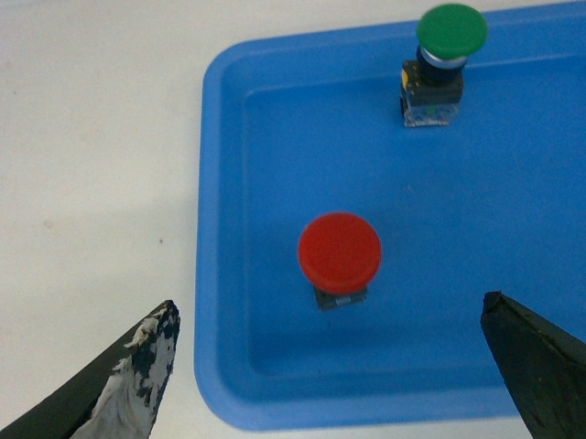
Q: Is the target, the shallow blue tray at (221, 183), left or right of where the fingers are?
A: I'm going with left.
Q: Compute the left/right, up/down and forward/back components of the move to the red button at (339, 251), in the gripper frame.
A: Measured from the fingertips in the end effector's frame, the red button at (339, 251) lies 9 millimeters to the right, 23 millimeters down and 65 millimeters forward.
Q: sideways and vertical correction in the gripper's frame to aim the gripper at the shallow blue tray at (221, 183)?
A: It's 58 millimeters to the left and 24 millimeters down.
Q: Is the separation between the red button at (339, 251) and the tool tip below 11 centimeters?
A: yes
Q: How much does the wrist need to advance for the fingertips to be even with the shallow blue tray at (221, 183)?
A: About 146 millimeters.
